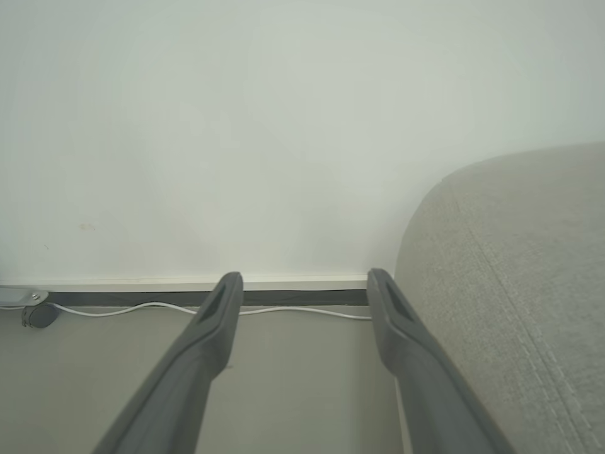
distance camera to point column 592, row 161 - 236 millimeters
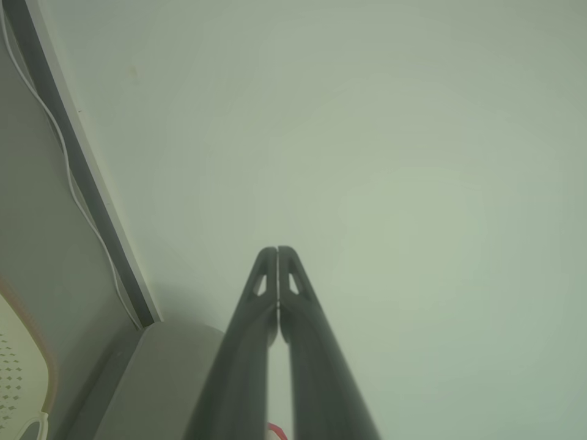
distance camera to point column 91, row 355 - 680 millimeters
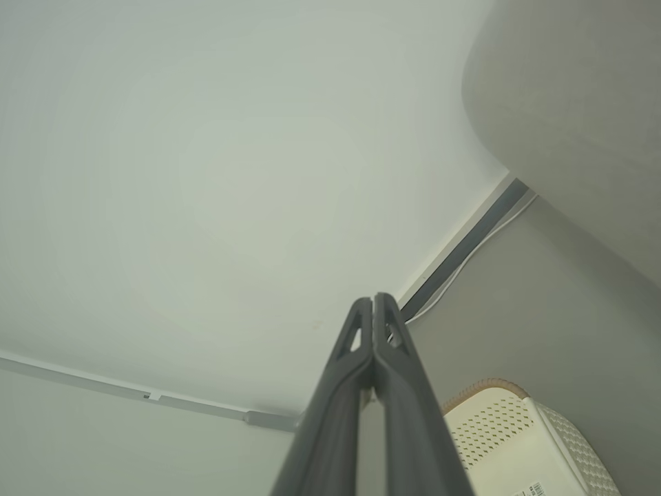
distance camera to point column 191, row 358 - 926 millimeters
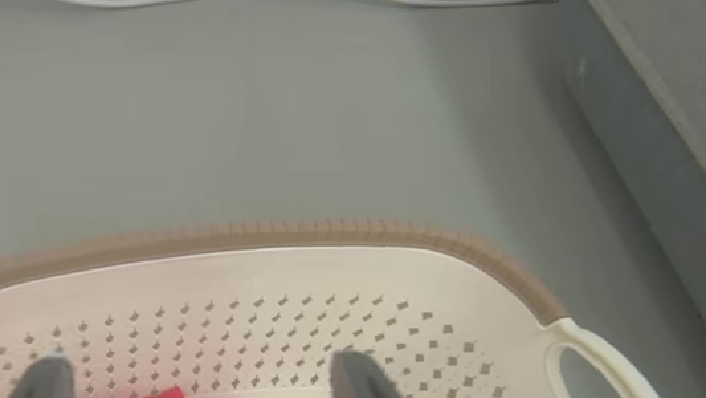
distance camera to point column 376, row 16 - 688 millimeters
